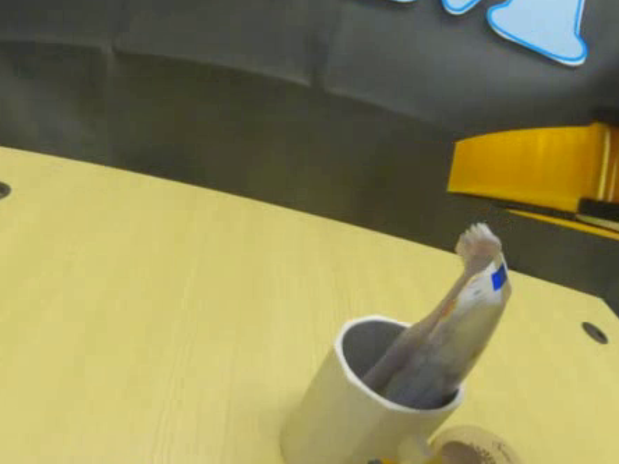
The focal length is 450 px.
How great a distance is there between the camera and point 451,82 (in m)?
0.58

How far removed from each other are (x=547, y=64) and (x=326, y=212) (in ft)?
1.45

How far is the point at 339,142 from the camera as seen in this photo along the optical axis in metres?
0.62

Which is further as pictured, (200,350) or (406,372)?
(200,350)

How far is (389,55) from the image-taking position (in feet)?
1.86

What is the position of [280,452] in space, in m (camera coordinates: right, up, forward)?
(-0.017, -0.174, 0.277)

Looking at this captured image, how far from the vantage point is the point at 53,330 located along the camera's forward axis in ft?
1.00

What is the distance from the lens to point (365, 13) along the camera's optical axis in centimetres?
54.1

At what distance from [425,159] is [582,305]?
454 mm

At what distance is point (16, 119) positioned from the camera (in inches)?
22.79

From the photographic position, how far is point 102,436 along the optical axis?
237 mm

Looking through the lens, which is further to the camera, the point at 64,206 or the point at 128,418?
the point at 64,206

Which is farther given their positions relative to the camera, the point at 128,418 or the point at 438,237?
the point at 438,237

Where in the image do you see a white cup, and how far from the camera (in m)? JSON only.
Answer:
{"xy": [332, 432], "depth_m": 0.228}

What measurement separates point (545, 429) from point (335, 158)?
48.1cm

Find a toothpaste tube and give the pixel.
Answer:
(452, 315)

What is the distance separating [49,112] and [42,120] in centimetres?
2.0

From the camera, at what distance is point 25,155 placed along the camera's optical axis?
0.60m

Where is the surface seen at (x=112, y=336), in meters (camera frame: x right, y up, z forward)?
(-0.158, -0.093, 0.324)
